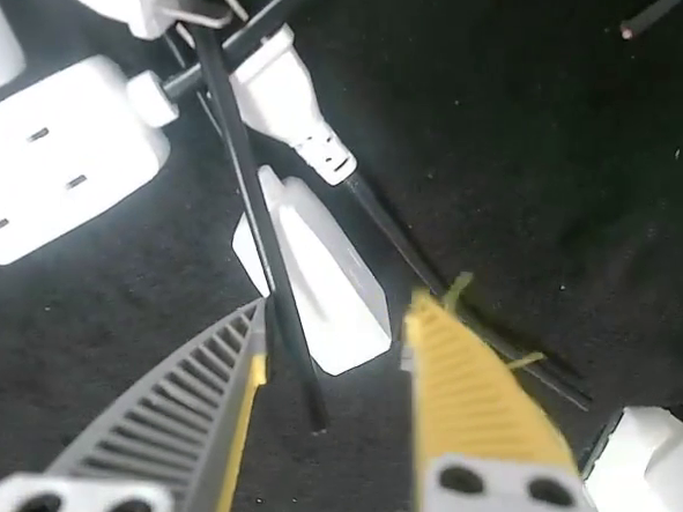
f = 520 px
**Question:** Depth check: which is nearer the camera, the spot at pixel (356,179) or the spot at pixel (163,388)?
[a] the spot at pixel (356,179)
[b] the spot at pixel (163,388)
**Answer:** [b]

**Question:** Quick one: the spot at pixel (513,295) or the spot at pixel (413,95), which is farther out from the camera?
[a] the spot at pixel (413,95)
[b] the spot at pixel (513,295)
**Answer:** [b]

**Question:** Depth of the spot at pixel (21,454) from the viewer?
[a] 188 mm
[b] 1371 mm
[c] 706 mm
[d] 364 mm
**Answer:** [a]

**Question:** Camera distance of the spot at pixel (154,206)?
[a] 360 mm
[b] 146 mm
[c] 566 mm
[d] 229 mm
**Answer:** [b]

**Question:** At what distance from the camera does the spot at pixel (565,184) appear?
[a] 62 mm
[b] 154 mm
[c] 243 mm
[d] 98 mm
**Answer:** [b]

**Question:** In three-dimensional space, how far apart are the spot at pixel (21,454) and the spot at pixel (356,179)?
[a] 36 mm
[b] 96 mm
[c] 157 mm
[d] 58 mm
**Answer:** [c]

